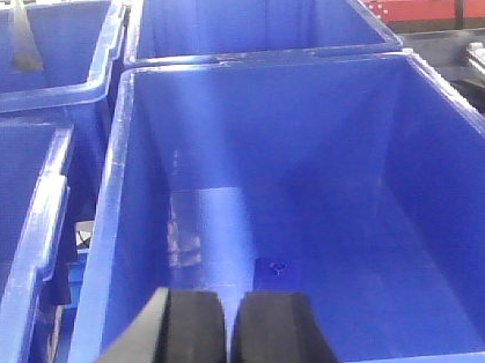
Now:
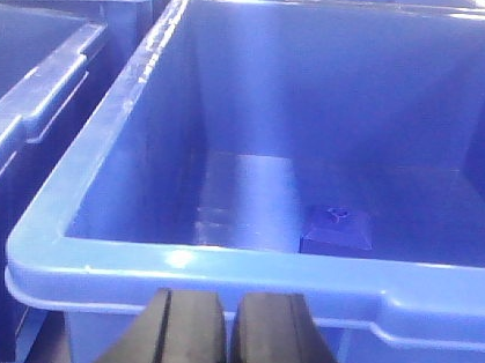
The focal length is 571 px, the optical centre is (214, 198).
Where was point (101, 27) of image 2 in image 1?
[69, 131]
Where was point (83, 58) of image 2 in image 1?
[64, 179]
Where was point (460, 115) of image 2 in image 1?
[375, 134]
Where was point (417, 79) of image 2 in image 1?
[336, 111]
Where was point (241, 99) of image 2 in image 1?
[192, 147]
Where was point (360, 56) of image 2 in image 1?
[286, 99]
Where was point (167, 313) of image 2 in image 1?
on the gripper
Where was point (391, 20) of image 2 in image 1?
[308, 68]
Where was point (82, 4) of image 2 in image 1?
[49, 109]
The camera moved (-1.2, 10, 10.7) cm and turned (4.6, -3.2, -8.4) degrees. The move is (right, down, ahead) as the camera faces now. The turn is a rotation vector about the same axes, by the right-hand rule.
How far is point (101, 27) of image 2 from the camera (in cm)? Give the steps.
In image 1: (69, 131)
Lens distortion: small
Corrected for the turn = (69, 131) rotated by (-4.6, 3.2, 8.4) degrees = (111, 160)
Parallax in y = 160 - 27 = 133 px
Pixels from centre = 160 - 198 = -38 px
Depth = (focal length × move down - pixels from centre × move ahead) / parallax = (571 × 10 - (-38) × 10.7) / 133 = (5710 - (-406.6)) / 133 = 6116.6 / 133 = 46.0 cm
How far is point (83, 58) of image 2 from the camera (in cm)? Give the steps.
In image 1: (64, 179)
Lens distortion: small
Corrected for the turn = (64, 179) rotated by (-4.6, 3.2, 8.4) degrees = (99, 206)
Parallax in y = 206 - 58 = 148 px
Pixels from centre = 206 - 198 = 8 px
Depth = (focal length × move down - pixels from centre × move ahead) / parallax = (571 × 10 - 8 × 10.7) / 148 = (5710 - 85.6) / 148 = 5624.4 / 148 = 38.0 cm
